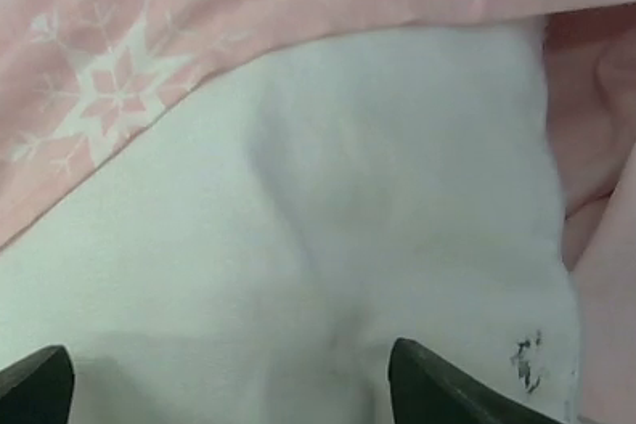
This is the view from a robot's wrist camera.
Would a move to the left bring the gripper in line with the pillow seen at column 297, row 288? no
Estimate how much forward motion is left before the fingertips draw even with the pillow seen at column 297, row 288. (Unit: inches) 0.6 inches
